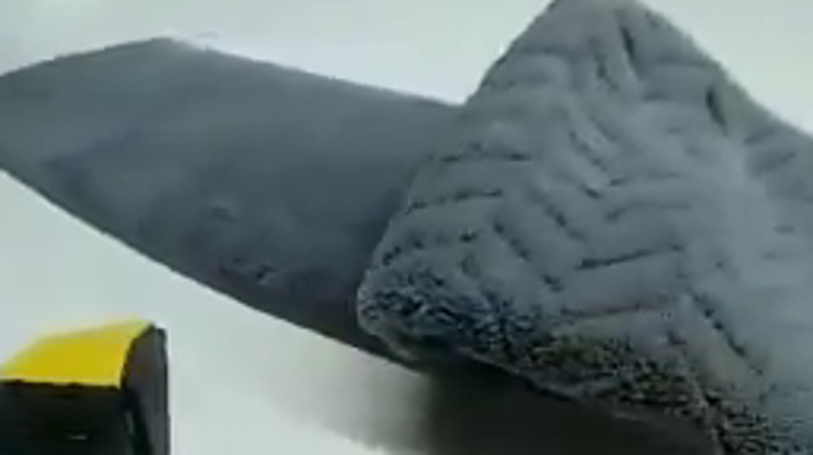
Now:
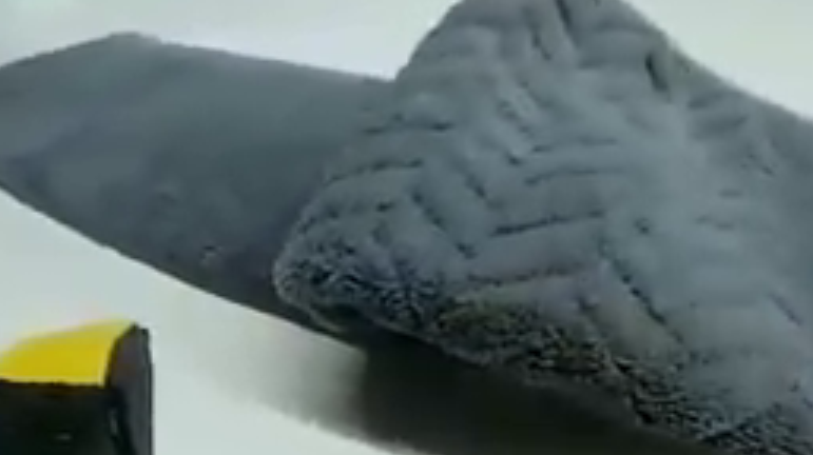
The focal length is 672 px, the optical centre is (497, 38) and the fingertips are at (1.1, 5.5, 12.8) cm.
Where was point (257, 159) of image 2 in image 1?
[315, 178]
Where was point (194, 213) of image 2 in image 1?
[251, 230]
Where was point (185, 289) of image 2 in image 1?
[241, 308]
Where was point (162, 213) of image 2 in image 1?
[216, 228]
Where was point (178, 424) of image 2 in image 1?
[222, 441]
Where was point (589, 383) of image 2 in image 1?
[678, 415]
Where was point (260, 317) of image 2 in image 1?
[324, 341]
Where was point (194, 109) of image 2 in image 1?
[247, 122]
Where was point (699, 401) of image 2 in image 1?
[779, 431]
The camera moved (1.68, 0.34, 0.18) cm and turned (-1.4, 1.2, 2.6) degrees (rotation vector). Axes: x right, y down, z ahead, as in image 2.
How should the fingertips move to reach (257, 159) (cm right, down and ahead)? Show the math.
In image 1: (315, 178)
Lens distortion: too large to triangulate
Estimated depth ≈ 26.3 cm
Right of the camera ≈ -9.9 cm
Down from the camera ≈ 5.0 cm
Offset = (right, down, depth) - fingertips = (-9.9, 5.0, 26.3) - (1.1, 5.5, 12.8) = (-11.0, -0.5, 13.5) cm
Between the fingers? no
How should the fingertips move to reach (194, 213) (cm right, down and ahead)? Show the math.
In image 1: (251, 230)
Lens distortion: too large to triangulate
Estimated depth ≈ 22.2 cm
Right of the camera ≈ -11.1 cm
Down from the camera ≈ 6.4 cm
Offset = (right, down, depth) - fingertips = (-11.1, 6.4, 22.2) - (1.1, 5.5, 12.8) = (-12.2, 0.9, 9.4) cm
Between the fingers? no
